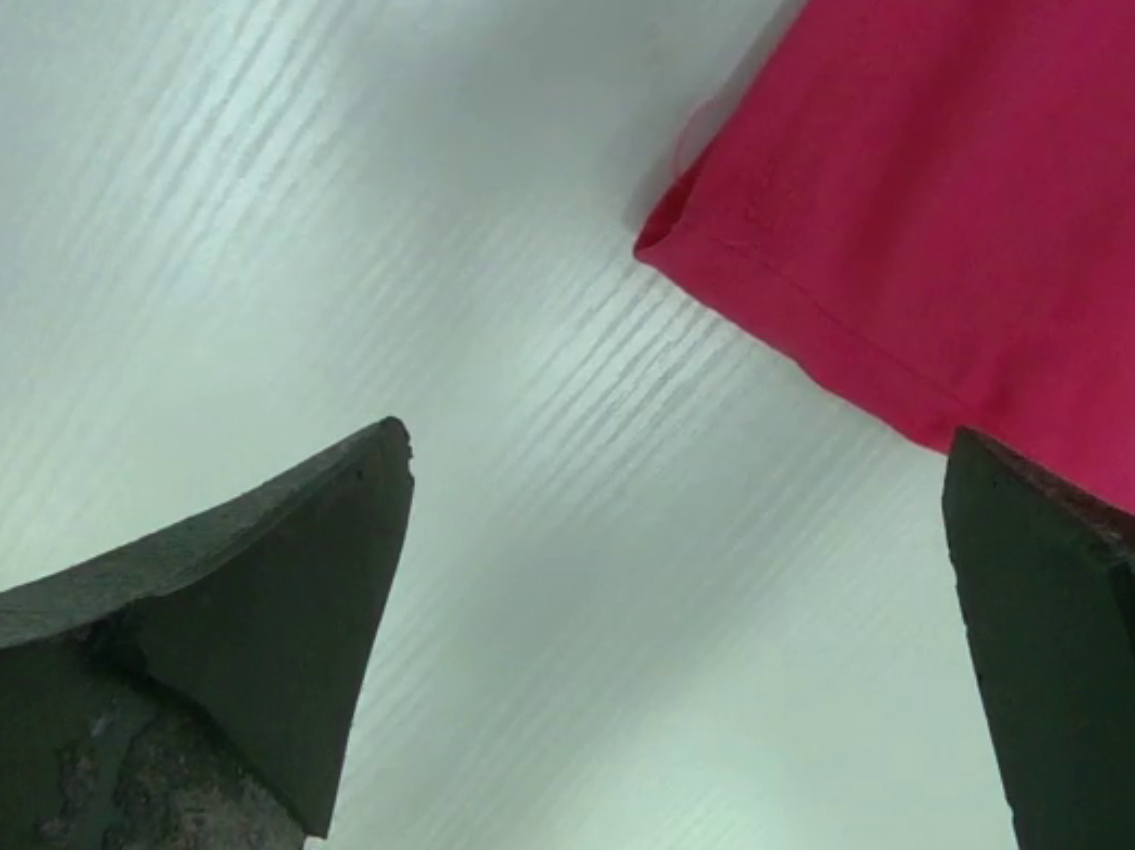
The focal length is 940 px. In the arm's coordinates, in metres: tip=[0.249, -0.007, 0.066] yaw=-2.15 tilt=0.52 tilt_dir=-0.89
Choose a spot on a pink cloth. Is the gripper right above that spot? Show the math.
Pink cloth: at (1133, 187)
Spot straight below the gripper: (626, 313)
Gap right in the picture ≈ 0.115 m
Gap up in the picture ≈ 0.025 m
Picture right, in the arm's axes = (cos(yaw), sin(yaw)) = (cos(-2.15), sin(-2.15)) = (-0.547, -0.837)
Picture up, in the arm's axes = (-sin(yaw), cos(yaw)) = (0.837, -0.547)
Move = gap right · picture right + gap up · picture up = 0.115 · (-0.547, -0.837) + 0.025 · (0.837, -0.547) = (-0.042, -0.110) m
Goal = tip + move = (0.249, -0.007) + (-0.042, -0.110) = (0.207, -0.117) m
Length of the move = √((-0.042)² + (-0.110)²) = 0.118 m
Lined up (within 0.02 m)? 0.118 ≥ 0.02, so no
